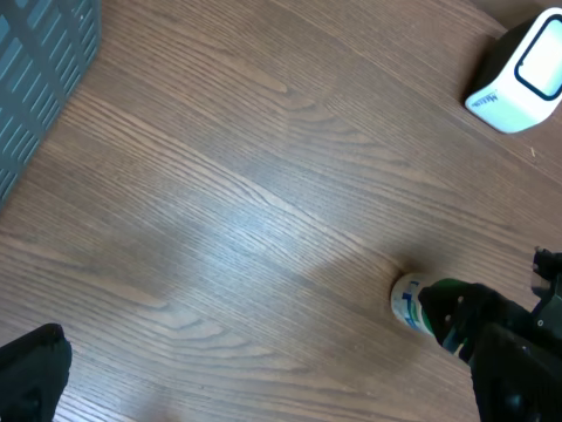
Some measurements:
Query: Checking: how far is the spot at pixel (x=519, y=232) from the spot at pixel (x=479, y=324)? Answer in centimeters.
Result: 27.6
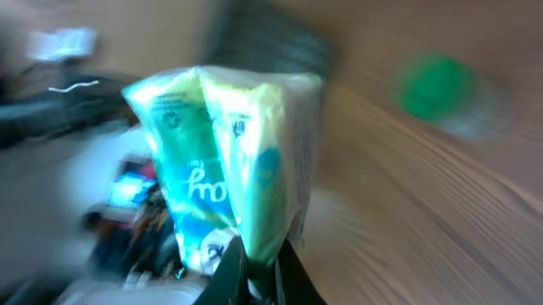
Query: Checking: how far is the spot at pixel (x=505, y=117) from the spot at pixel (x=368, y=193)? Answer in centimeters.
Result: 18.1
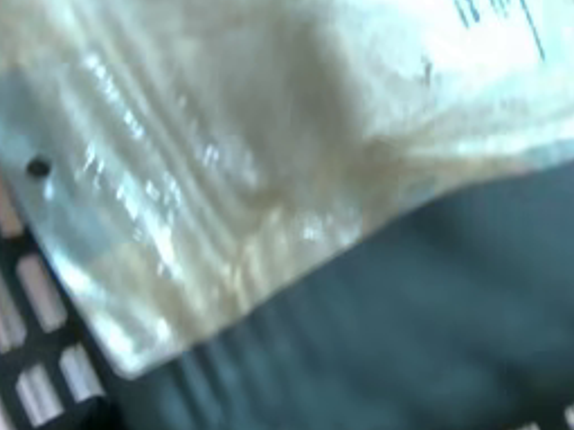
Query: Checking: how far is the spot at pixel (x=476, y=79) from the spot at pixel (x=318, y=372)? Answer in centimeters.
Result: 12.4
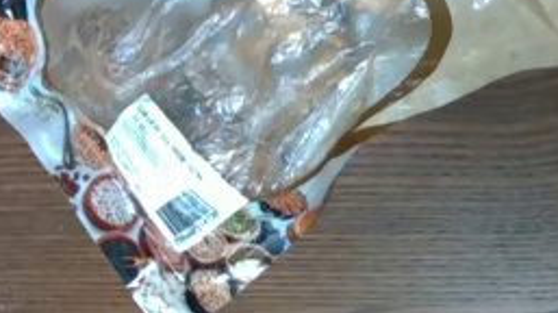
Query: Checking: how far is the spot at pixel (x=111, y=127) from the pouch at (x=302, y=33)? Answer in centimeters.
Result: 7.4
